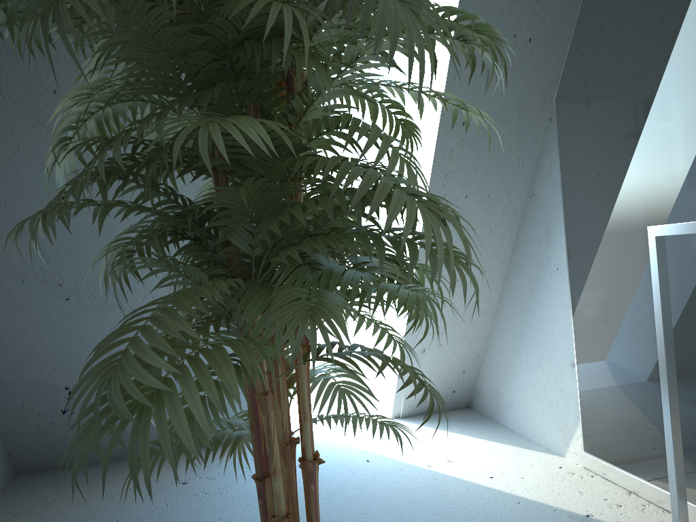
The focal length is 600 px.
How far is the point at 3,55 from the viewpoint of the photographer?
1.73 m

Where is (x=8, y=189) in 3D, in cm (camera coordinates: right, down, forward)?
(-110, -23, 196)

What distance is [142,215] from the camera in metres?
2.12

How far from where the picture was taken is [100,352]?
73 cm

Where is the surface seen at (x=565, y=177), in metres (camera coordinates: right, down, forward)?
(0.79, -0.31, 2.20)

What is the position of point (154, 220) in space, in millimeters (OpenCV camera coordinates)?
(-326, -68, 1015)

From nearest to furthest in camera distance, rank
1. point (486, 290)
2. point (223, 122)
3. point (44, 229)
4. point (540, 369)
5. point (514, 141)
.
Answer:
point (223, 122) → point (44, 229) → point (514, 141) → point (540, 369) → point (486, 290)

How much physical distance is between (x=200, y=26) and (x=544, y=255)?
5.88 feet

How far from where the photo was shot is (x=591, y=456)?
2.18 meters

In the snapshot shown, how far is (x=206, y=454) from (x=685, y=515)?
4.32 feet

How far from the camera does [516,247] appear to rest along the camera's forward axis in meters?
2.59

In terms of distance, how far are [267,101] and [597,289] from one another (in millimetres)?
1448

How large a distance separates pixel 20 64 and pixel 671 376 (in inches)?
79.6

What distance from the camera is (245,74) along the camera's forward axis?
106 cm

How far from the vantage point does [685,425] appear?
1.73 metres

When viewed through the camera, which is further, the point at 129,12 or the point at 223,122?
the point at 129,12

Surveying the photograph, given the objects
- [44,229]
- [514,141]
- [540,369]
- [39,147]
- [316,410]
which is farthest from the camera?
[316,410]

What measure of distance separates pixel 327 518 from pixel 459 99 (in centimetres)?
142

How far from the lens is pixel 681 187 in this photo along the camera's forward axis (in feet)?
5.48

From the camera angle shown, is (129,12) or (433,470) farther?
(433,470)

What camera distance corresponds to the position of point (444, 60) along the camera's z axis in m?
2.08

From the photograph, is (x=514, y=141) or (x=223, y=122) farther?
(x=514, y=141)

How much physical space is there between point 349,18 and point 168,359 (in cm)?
60
